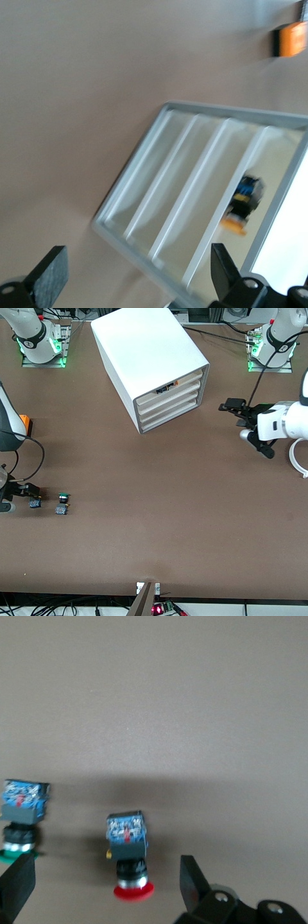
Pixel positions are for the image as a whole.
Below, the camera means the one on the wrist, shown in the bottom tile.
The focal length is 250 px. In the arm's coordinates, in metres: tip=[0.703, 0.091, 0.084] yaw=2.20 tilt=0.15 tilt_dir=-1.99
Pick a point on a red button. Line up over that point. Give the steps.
Red button: pixel (129, 856)
Spot straight below the gripper: (118, 837)
Gap right in the picture ≈ 0.008 m
Gap up in the picture ≈ -0.017 m
Picture right, in the arm's axes = (cos(yaw), sin(yaw)) = (cos(2.20), sin(2.20)) = (-0.589, 0.808)
Picture up, in the arm's axes = (-sin(yaw), cos(yaw)) = (-0.808, -0.589)
Move = gap right × picture right + gap up × picture up = 0.008 × (-0.589, 0.808) + (-0.017) × (-0.808, -0.589) = (0.009, 0.016) m
Goal = tip + move = (0.703, 0.091) + (0.009, 0.016) = (0.712, 0.107) m
Length of the move = √(0.009² + 0.016²) = 0.018 m
Lined up already (within 0.02 m)? 0.018 < 0.02, so yes
